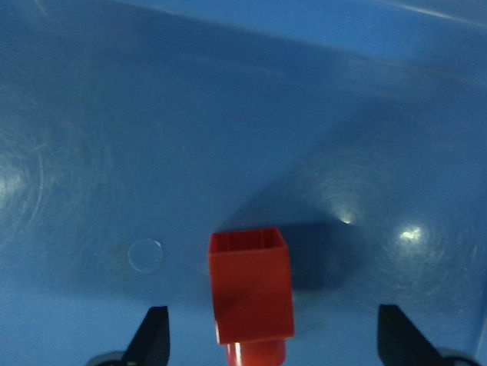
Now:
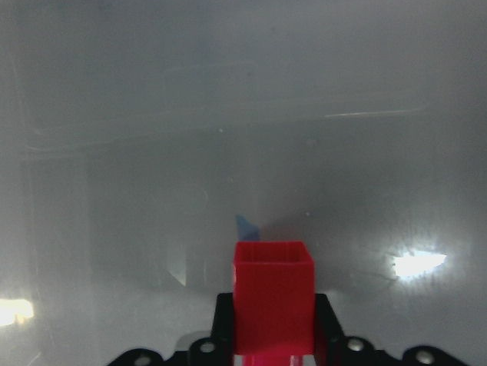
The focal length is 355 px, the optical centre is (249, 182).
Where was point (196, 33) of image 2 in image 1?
out of view
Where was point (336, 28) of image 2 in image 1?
out of view
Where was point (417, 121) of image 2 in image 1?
out of view
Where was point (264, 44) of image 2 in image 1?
out of view
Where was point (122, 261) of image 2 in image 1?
out of view
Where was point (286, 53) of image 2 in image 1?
out of view
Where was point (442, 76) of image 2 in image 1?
out of view
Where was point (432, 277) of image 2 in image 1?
out of view
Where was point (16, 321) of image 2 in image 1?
out of view
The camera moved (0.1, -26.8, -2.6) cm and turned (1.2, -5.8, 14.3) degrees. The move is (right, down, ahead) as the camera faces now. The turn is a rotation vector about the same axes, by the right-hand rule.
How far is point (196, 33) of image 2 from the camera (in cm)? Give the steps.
In image 1: out of view, so can't triangulate
Estimated depth: about 15.5 cm
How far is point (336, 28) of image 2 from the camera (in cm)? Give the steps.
In image 1: out of view, so can't triangulate
Estimated depth: about 15.4 cm
